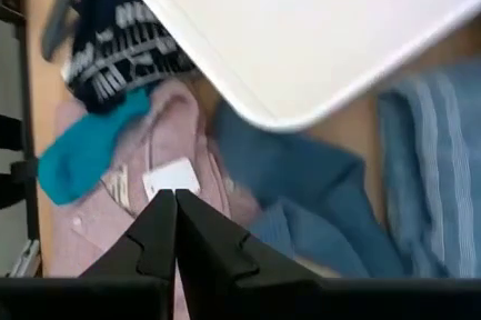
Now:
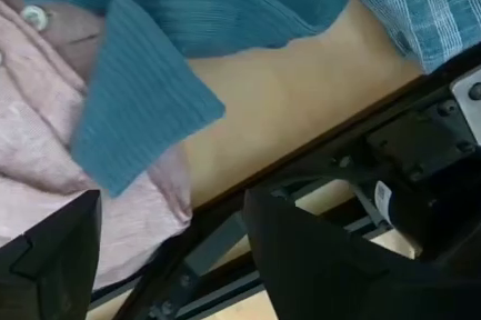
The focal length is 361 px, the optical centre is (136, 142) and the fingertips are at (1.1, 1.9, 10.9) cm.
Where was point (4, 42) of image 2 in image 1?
[206, 186]
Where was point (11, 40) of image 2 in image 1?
[210, 187]
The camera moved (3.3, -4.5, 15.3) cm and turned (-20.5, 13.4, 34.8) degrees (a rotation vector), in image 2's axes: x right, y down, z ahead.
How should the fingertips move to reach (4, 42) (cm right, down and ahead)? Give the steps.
Match in image 1: (206, 186)
Lens distortion: small
Corrected for the turn = (206, 186) rotated by (20.5, -13.4, -34.8) degrees = (99, 39)
Shift in x = 99 − 4 = 95 px
Pixels from centre = 99 − 136 = -37 px
Depth = (focal length × move right − pixels from centre × move ahead) / shift = (361 × 3.3 − (-37) × 15.3) / 95 = (1191.3 − (-566.1)) / 95 = 1757.4 / 95 = 18.5 cm
Right of the camera = (x − centre x) × depth / focal length = (4 − 136) × 18.5 / 361 = -6.8 cm
Down from the camera = (y − centre y) × depth / focal length = (42 − 142) × 18.5 / 361 = -5.1 cm
Offset = (right, down, depth) − fingertips = (-6.8, -5.1, 18.5) − (1.1, 1.9, 10.9) = (-7.9, -7.0, 7.6) cm
If I closed now, would that point be between the fingertips? no
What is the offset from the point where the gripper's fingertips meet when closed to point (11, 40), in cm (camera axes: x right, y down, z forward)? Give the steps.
Match in image 1: (210, 187)
Lens distortion: small
Corrected for the turn = (210, 187) rotated by (20.5, -13.4, -34.8) degrees = (103, 38)
Shift in x = 103 − 11 = 92 px
Pixels from centre = 103 − 136 = -33 px
Depth = (focal length × move right − pixels from centre × move ahead) / shift = (361 × 3.3 − (-33) × 15.3) / 92 = (1191.3 − (-504.9)) / 92 = 1696.2 / 92 = 18.4 cm
Right of the camera = (x − centre x) × depth / focal length = (11 − 136) × 18.4 / 361 = -6.4 cm
Down from the camera = (y − centre y) × depth / focal length = (40 − 142) × 18.4 / 361 = -5.2 cm
Offset = (right, down, depth) − fingertips = (-6.4, -5.2, 18.4) − (1.1, 1.9, 10.9) = (-7.5, -7.1, 7.5) cm
If I closed now, would that point be between the fingertips? no
